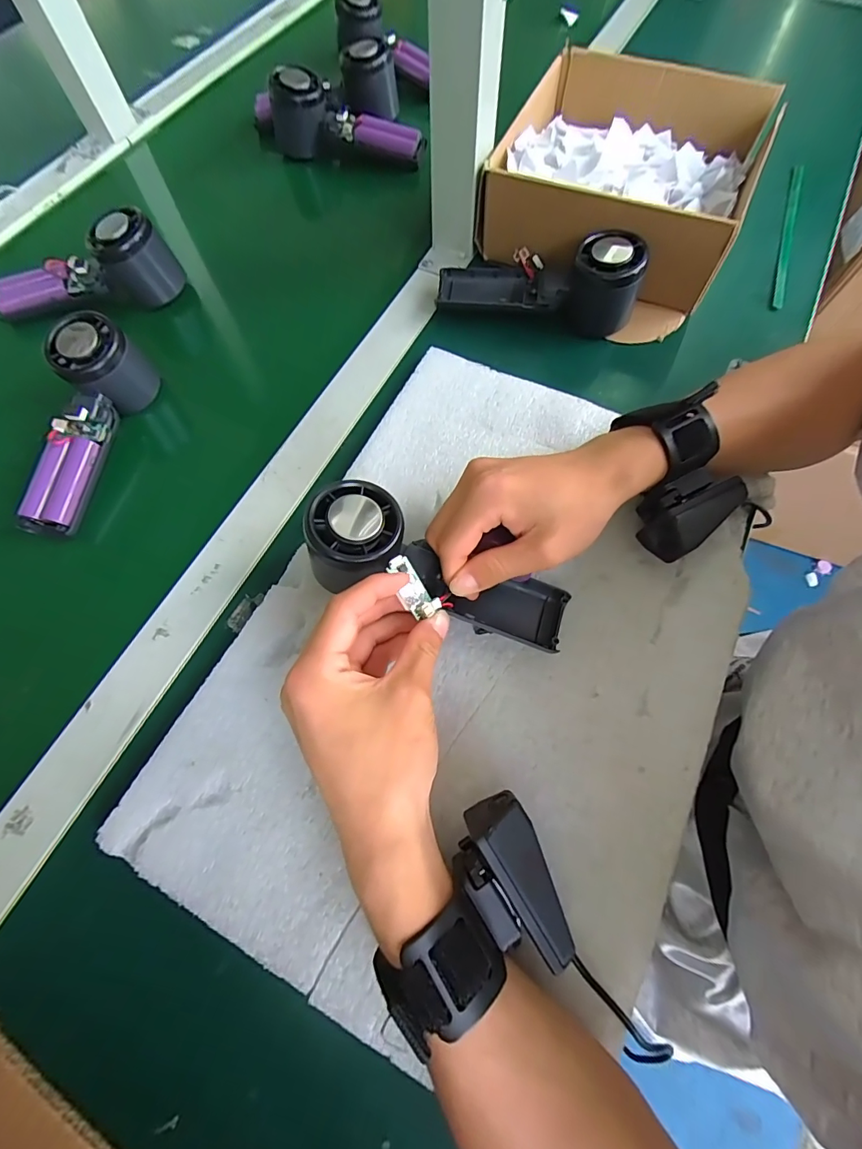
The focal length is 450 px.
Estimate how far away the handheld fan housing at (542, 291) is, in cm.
37.0
